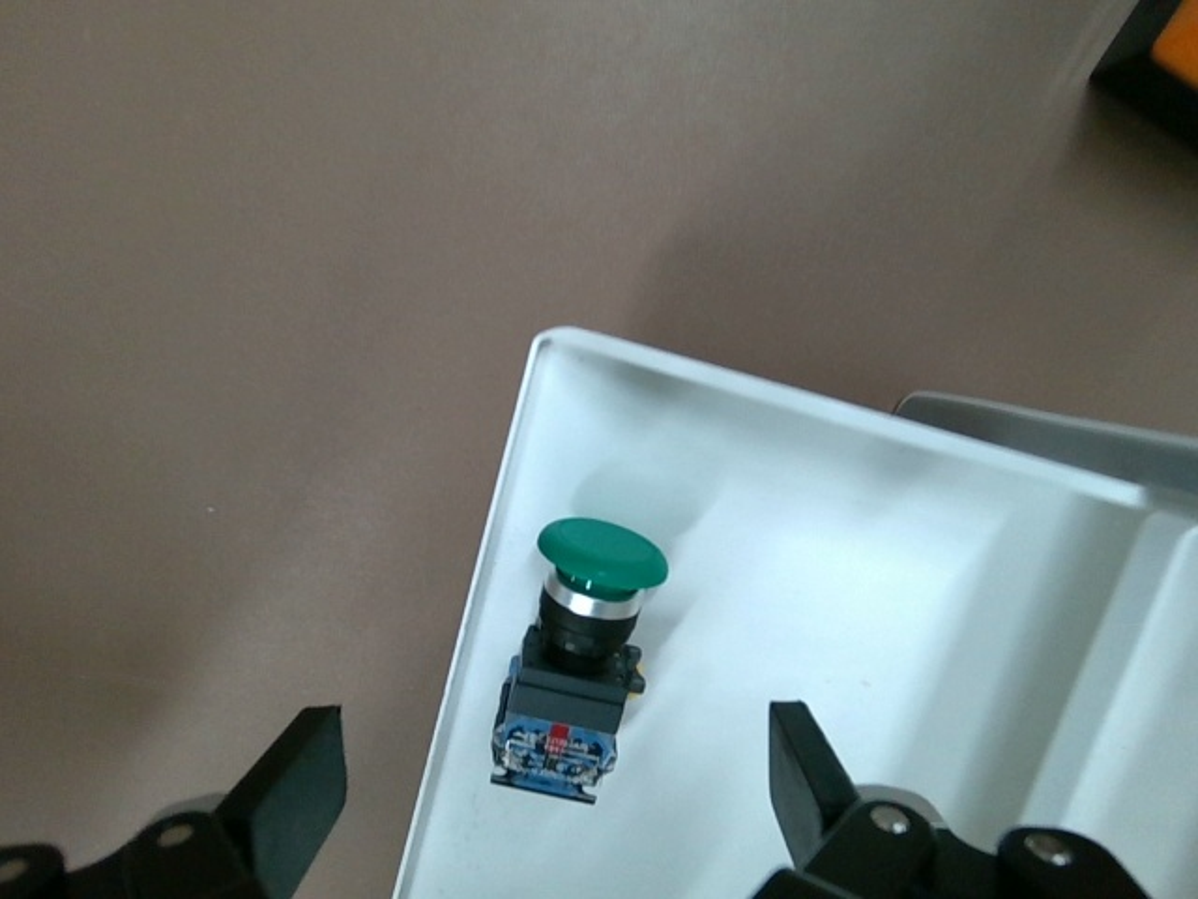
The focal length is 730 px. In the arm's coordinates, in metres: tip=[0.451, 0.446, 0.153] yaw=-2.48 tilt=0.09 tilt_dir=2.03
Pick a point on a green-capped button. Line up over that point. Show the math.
Green-capped button: pixel (605, 560)
Spot straight below the gripper: (565, 640)
Gap right in the image ≈ 0.012 m
Gap up in the image ≈ 0.021 m
Image right, in the arm's axes = (cos(yaw), sin(yaw)) = (cos(-2.48), sin(-2.48)) = (-0.789, -0.614)
Image up, in the arm's axes = (-sin(yaw), cos(yaw)) = (0.614, -0.789)
Move = gap right × image right + gap up × image up = 0.012 × (-0.789, -0.614) + 0.021 × (0.614, -0.789) = (0.003, -0.024) m
New position = tip + move = (0.451, 0.446) + (0.003, -0.024) = (0.454, 0.422) m
Distance to move = √(0.003² + (-0.024)²) = 0.024 m
Lined up before moving (within 0.02 m)? 0.024 ≥ 0.02, so no
